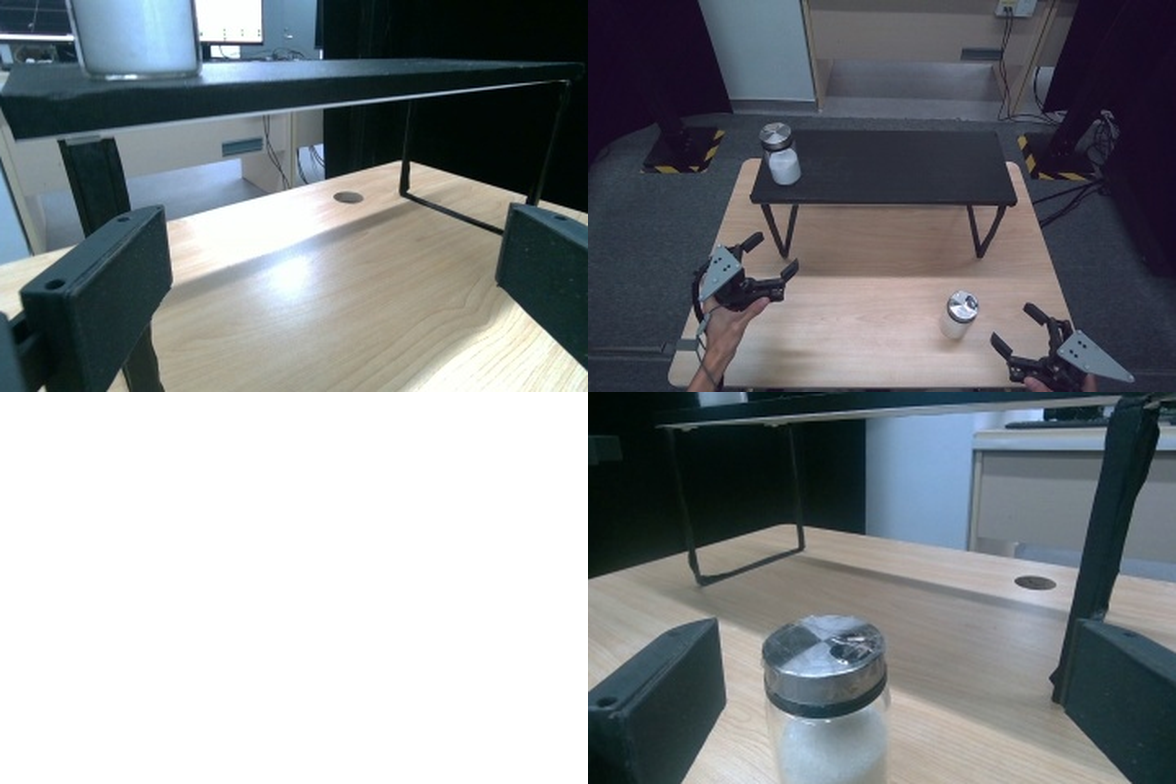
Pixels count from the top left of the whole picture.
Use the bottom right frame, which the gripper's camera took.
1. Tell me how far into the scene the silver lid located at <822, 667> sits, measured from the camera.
Measured from the camera, the silver lid located at <822, 667> is 19.1 centimeters away.
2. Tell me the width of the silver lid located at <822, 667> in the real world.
Edge to edge, the silver lid located at <822, 667> spans 6.0 centimeters.
